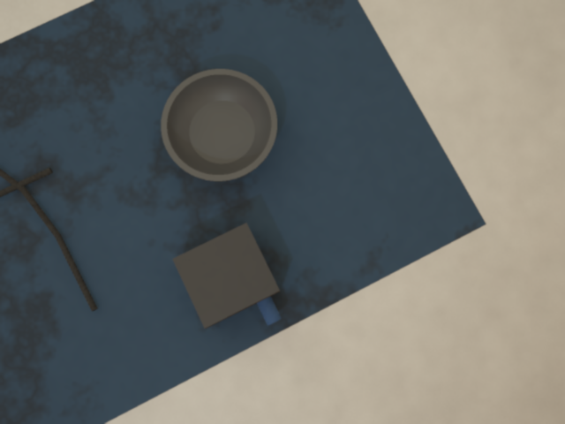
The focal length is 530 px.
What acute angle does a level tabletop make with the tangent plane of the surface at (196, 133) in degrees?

0 deg

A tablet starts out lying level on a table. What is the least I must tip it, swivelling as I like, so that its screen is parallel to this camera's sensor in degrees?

9 deg

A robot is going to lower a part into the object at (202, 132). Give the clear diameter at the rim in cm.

8 cm

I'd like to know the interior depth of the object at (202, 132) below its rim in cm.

2 cm

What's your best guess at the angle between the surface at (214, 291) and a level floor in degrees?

0 deg

